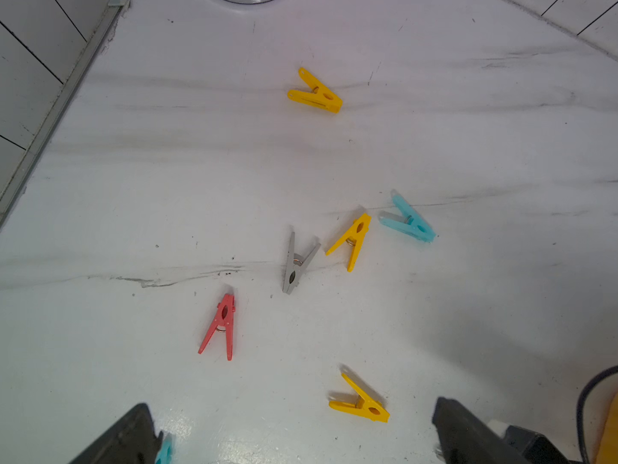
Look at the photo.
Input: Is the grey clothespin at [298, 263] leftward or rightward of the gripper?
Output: right
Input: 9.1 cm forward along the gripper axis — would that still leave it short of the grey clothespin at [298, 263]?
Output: Yes
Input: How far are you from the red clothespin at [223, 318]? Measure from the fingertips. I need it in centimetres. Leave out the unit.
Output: 17.7
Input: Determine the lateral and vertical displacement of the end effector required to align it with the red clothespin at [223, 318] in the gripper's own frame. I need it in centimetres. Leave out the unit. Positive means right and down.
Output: -5.6, 8.4
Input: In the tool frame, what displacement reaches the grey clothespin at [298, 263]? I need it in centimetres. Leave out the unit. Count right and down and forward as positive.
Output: 1.3, 5.2, 18.4
